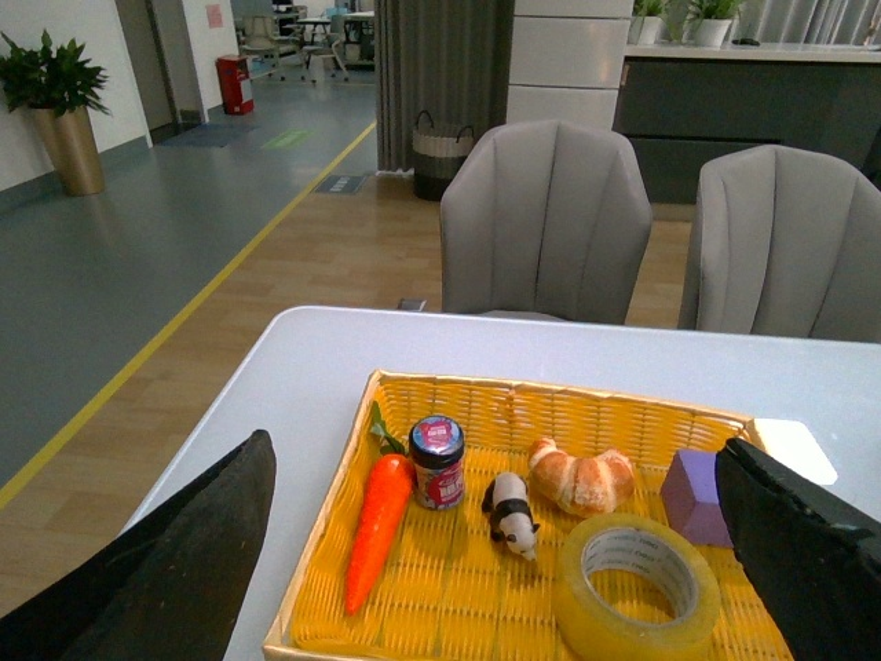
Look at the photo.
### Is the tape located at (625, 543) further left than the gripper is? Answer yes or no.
No

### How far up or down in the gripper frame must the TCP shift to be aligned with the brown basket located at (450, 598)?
Down: 12.6 inches

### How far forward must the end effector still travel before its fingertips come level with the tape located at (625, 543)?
8.5 inches

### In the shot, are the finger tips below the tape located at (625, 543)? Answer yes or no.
No

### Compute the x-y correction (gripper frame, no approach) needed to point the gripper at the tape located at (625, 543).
Right: 5.4 inches / down: 11.3 inches

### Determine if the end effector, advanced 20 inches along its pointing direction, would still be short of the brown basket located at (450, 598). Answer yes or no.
No

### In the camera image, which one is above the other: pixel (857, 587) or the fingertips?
The fingertips

